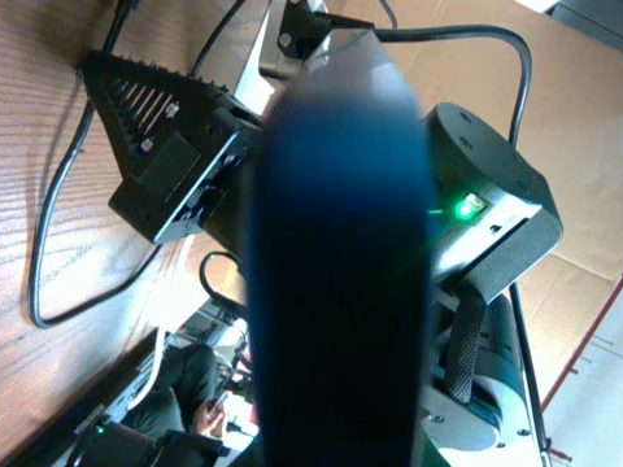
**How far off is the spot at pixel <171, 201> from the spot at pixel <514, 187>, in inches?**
5.4

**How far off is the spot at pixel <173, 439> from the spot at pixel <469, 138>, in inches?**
16.4

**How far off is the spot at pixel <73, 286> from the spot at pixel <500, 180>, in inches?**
12.5

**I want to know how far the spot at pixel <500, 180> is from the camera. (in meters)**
0.150

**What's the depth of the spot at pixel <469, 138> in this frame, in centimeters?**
16.0

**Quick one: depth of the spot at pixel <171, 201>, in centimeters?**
18.0

